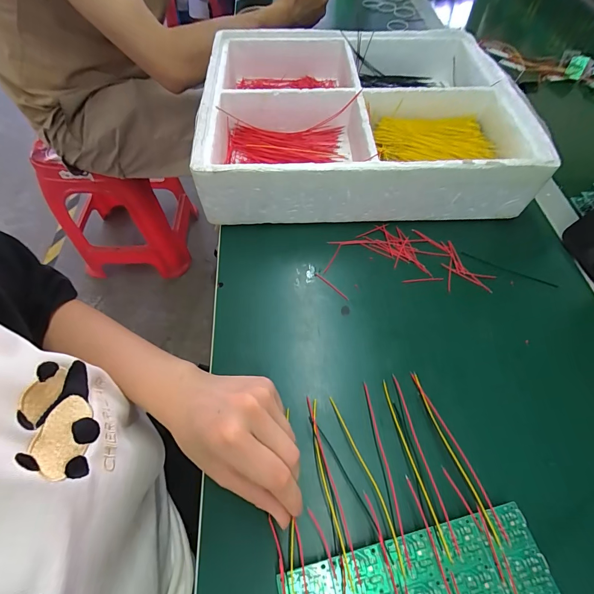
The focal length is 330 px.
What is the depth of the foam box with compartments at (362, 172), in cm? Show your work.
Endpoints: (190, 160), (557, 151)
Real size ≈ 48.7 cm
Size in the image = √((557 − 190)² + (160 − 151)²) = 367 px
Depth = focal length × real size ÷ size in the image = 330 × 48.7 ÷ 367 = 43.8 cm
